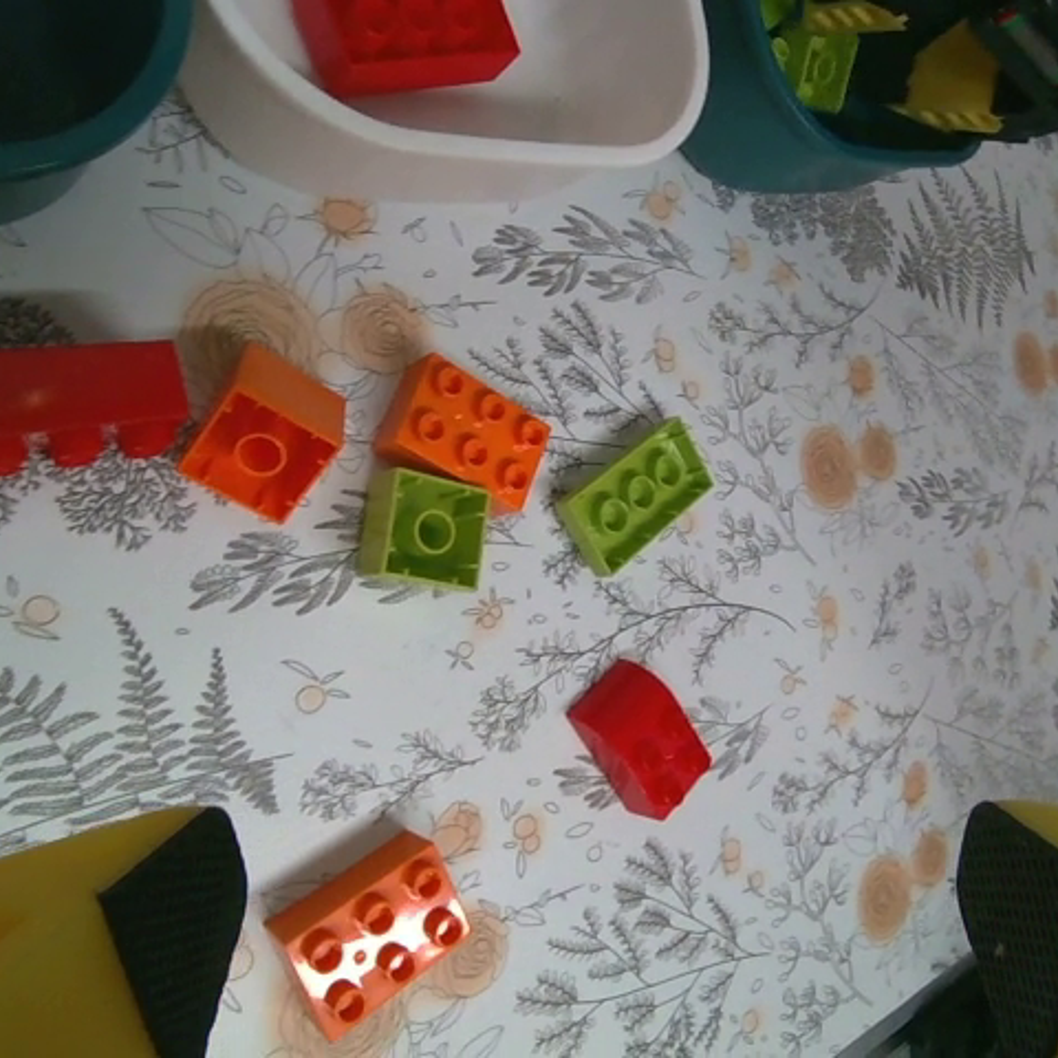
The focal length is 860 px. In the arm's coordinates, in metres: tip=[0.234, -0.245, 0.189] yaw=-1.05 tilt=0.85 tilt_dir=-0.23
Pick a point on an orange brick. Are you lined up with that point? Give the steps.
Orange brick: pixel (371, 933)
Spot straight below the gripper: (202, 731)
Gap right in the picture ~ 0.040 m
Gap up in the picture ~ -0.054 m
Picture right, in the arm's axes = (cos(yaw), sin(yaw)) = (cos(-1.05), sin(-1.05)) = (0.498, -0.867)
Picture up, in the arm's axes = (-sin(yaw), cos(yaw)) = (0.867, 0.498)
Move = gap right * picture right + gap up * picture up = 0.040 * (0.498, -0.867) + (-0.054) * (0.867, 0.498) = (-0.027, -0.062) m
Goal = tip + move = (0.234, -0.245) + (-0.027, -0.062) = (0.207, -0.307) m
Length of the move = sqrt((-0.027)**2 + (-0.062)**2) = 0.068 m
Lined up (within 0.02 m)? 0.068 >= 0.02, so no
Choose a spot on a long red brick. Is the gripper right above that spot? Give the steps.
Long red brick: pixel (25, 402)
Spot straight below the gripper: (202, 731)
Gap right in the picture ~ -0.047 m
Gap up in the picture ~ 0.077 m
Picture right, in the arm's axes = (cos(yaw), sin(yaw)) = (cos(-1.05), sin(-1.05)) = (0.498, -0.867)
Picture up, in the arm's axes = (-sin(yaw), cos(yaw)) = (0.867, 0.498)
Move = gap right * picture right + gap up * picture up = -0.047 * (0.498, -0.867) + 0.077 * (0.867, 0.498) = (0.043, 0.079) m
Goal = tip + move = (0.234, -0.245) + (0.043, 0.079) = (0.277, -0.166) m
Length of the move = sqrt(0.043**2 + 0.079**2) = 0.090 m
Lined up (within 0.02 m)? 0.090 >= 0.02, so no
